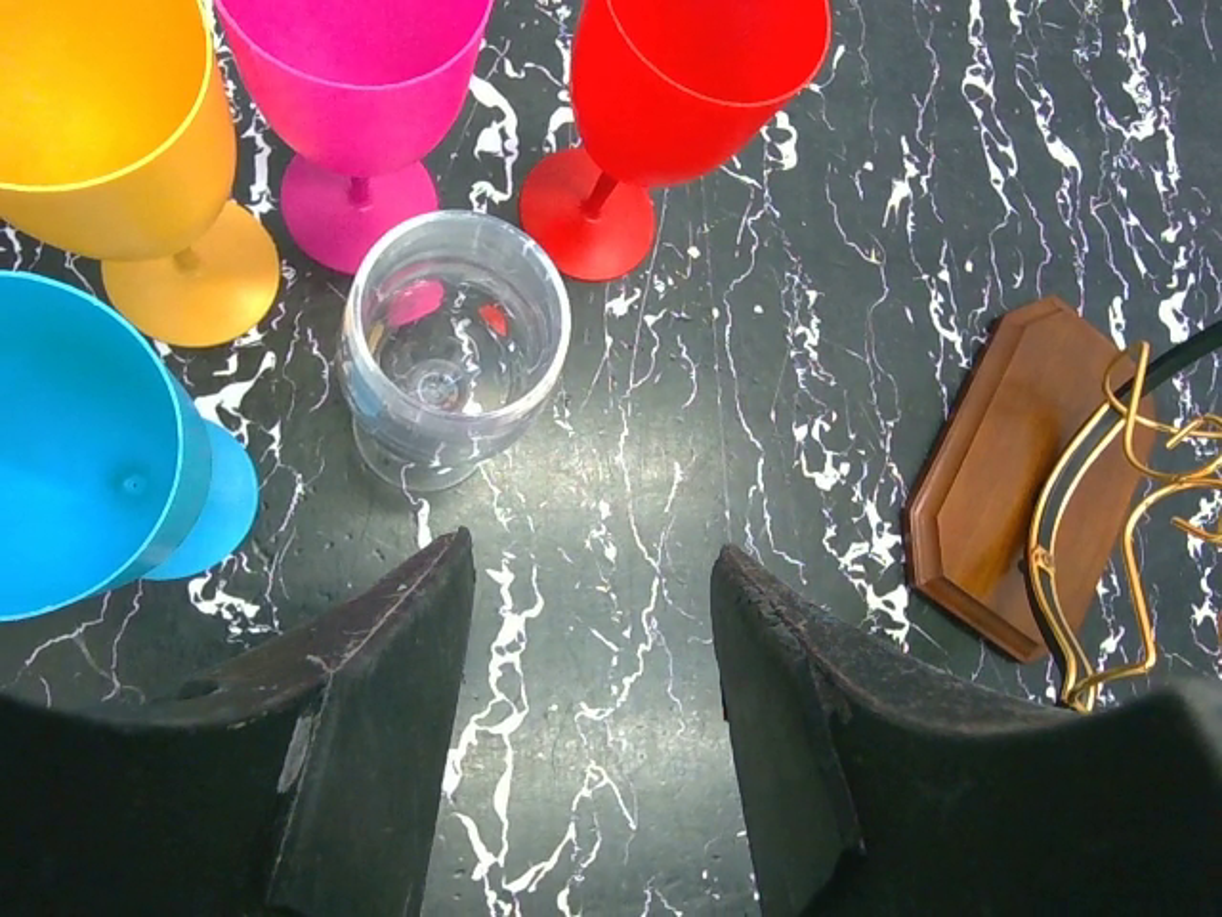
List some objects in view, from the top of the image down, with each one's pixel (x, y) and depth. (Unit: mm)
1. pink plastic goblet: [361, 90]; 211 mm
2. red plastic goblet: [665, 92]; 241 mm
3. yellow plastic goblet: [119, 142]; 271 mm
4. brown wooden plaque: [1039, 373]; 457 mm
5. gold wire rack: [1125, 379]; 463 mm

